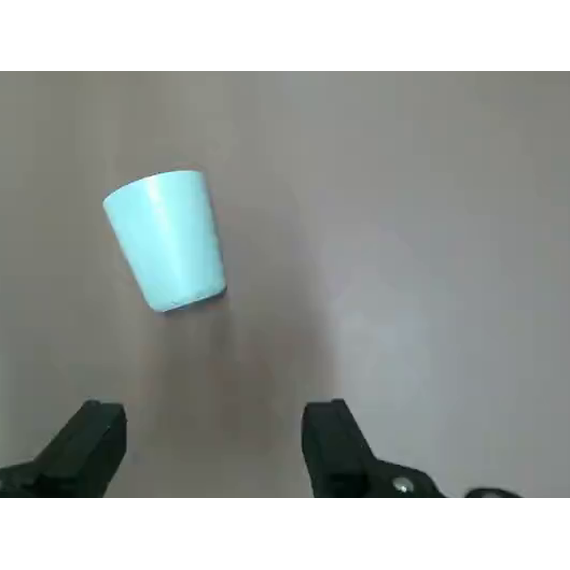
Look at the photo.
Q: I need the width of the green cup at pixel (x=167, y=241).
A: Around 6.6 cm.
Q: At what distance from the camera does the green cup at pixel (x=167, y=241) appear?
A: Around 27.2 cm.
